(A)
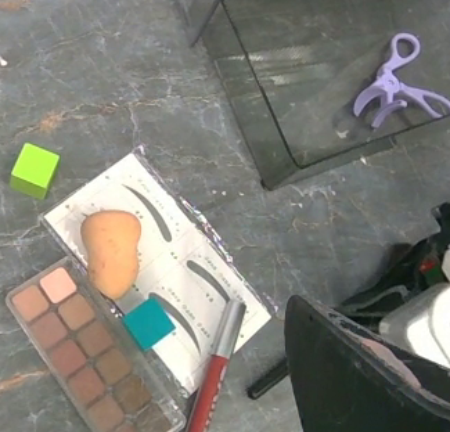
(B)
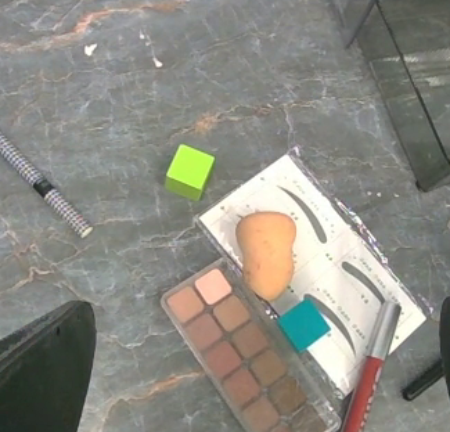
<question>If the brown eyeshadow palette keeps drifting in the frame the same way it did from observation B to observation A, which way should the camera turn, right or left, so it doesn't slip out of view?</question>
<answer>left</answer>
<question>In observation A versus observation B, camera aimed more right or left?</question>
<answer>right</answer>
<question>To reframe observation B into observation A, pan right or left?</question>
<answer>right</answer>
